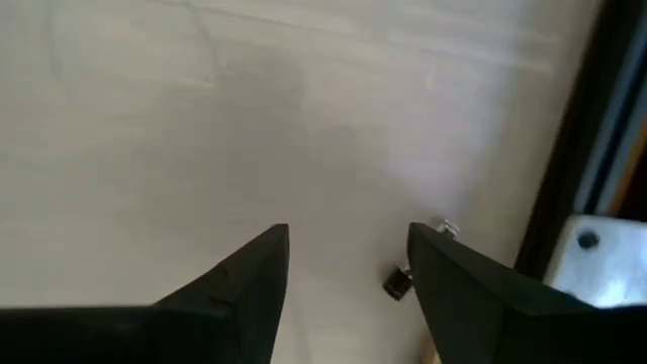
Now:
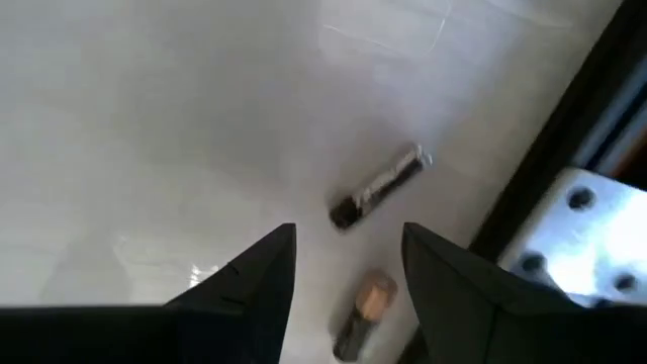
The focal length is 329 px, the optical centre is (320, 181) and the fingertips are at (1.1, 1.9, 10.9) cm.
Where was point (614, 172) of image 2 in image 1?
[612, 210]
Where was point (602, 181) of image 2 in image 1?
[602, 221]
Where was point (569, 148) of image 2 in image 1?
[566, 198]
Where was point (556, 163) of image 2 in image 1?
[562, 213]
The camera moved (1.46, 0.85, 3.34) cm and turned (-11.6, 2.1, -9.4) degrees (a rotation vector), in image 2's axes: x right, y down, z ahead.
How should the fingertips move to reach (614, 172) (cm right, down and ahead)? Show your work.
Match in image 1: (612, 210)
Lens distortion: small
Corrected for the turn = (612, 210) rotated by (11.6, -2.1, 9.4) degrees = (585, 188)
Shift in x = 585 − 614 = -29 px
Pixels from centre = 585 − 320 = 265 px
Depth = (focal length × move right − pixels from centre × move ahead) / shift = (329 × 1.46 − 265 × 3.34) / (-29) = (480.34 − 885.1) / (-29) = -404.76 / (-29) = 14.0 cm
Right of the camera ≈ 12.7 cm
Down from the camera ≈ -0.4 cm
Offset = (right, down, depth) − fingertips = (12.7, -0.4, 14.0) − (1.1, 1.9, 10.9) = (11.6, -2.3, 3.1) cm
Would closing now pinch that exact spot? no
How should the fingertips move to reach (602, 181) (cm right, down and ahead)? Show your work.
Match in image 1: (602, 221)
Lens distortion: small
Corrected for the turn = (602, 221) rotated by (11.6, -2.1, 9.4) degrees = (573, 197)
Shift in x = 573 − 602 = -29 px
Pixels from centre = 573 − 320 = 253 px
Depth = (focal length × move right − pixels from centre × move ahead) / shift = (329 × 1.46 − 253 × 3.34) / (-29) = (480.34 − 845.02) / (-29) = -364.68 / (-29) = 12.6 cm
Right of the camera ≈ 11.0 cm
Down from the camera ≈ 0.0 cm
Offset = (right, down, depth) − fingertips = (11.0, 0.0, 12.6) − (1.1, 1.9, 10.9) = (9.9, -1.9, 1.7) cm
Would closing now pinch that exact spot? no
